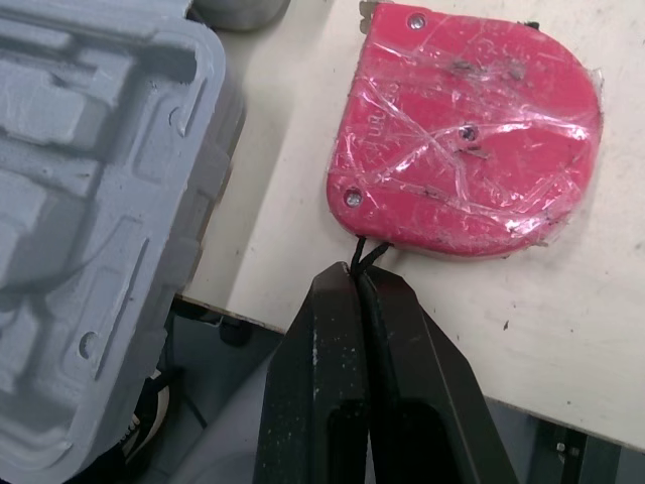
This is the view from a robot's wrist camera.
1. Need depth of the tape measure at (467, 130) from the camera. (Unit: inches) Reply in plain English.
The tape measure at (467, 130) lies at roughly 3.6 inches from the camera.
2. Camera distance of point (323, 335)? (Unit: inches) Reply in plain English.
The estimated depth of point (323, 335) from the camera is 2.6 inches.
3. how far is it the tool case at (91, 152) to the tape measure at (467, 130)
(Unit: inches) Reply in plain English.
distance from the tool case at (91, 152) to the tape measure at (467, 130) is roughly 4.0 inches
4. From where the camera stands, is point (99, 390) or point (87, 191) closer? Reply in plain English.
Looking at point (99, 390) and point (87, 191), the camera sits closer to point (99, 390).
